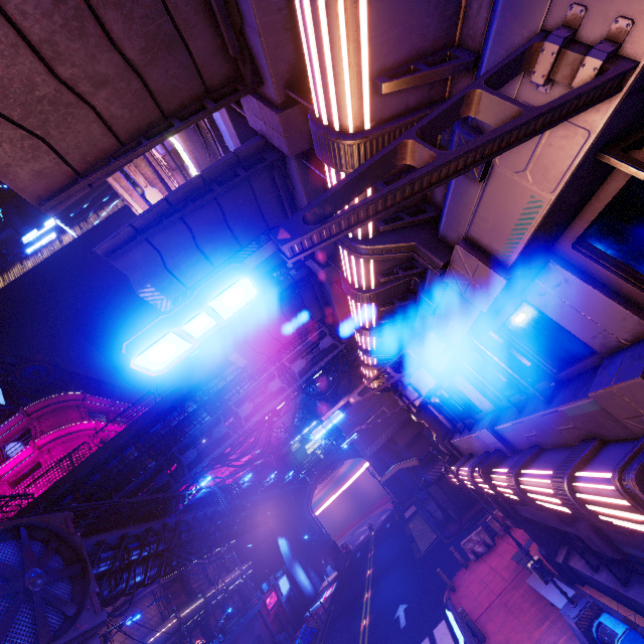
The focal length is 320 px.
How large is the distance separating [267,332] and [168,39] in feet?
30.0

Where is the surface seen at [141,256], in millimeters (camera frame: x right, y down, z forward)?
(-3881, -1416, 6918)

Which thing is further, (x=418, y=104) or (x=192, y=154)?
(x=192, y=154)

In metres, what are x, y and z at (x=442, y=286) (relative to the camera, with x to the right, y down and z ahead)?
(1.94, -0.58, 5.20)

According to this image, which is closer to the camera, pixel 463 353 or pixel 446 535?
pixel 463 353

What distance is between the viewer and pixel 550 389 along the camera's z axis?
17.6ft

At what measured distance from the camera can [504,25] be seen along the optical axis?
2242 mm

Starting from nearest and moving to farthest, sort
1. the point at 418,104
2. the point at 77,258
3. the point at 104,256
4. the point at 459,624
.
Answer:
the point at 418,104, the point at 104,256, the point at 459,624, the point at 77,258

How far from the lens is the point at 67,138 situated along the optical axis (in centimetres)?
484

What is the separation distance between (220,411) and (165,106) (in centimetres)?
2151

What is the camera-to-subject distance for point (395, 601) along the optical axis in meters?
20.9

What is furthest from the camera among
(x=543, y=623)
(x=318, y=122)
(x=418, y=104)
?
(x=543, y=623)

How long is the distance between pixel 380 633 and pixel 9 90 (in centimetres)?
2667

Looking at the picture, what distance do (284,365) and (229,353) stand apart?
13101 mm

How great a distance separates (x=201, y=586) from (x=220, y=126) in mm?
48326

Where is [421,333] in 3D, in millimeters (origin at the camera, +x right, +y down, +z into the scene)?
(2239, 261, 7273)

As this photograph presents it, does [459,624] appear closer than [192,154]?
No

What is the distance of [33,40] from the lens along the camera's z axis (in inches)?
158

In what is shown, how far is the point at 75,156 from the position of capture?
5.05 m

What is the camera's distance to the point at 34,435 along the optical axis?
37.2 m

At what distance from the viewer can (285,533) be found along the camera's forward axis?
47062 millimetres

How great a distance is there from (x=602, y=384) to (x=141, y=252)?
8.05 meters

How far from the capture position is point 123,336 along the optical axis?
70750mm
